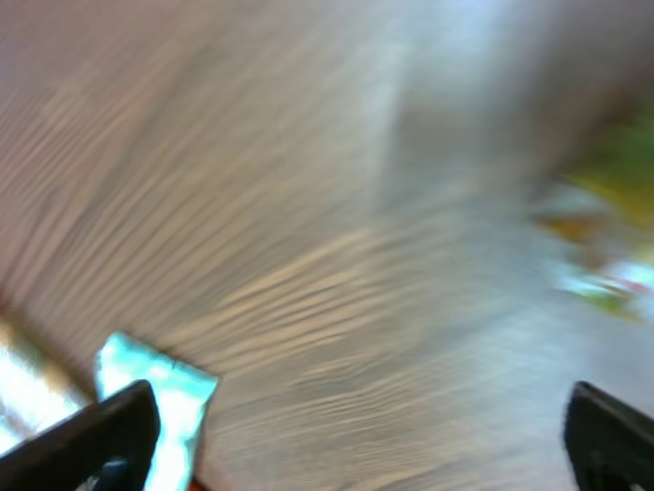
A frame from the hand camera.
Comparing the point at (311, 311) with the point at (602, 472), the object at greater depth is the point at (311, 311).
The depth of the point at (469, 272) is 22 cm.
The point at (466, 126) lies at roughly 19 cm from the camera.
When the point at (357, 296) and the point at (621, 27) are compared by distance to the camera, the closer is the point at (621, 27).
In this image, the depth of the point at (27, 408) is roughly 37 cm.
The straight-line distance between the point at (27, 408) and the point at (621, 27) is 46 cm.
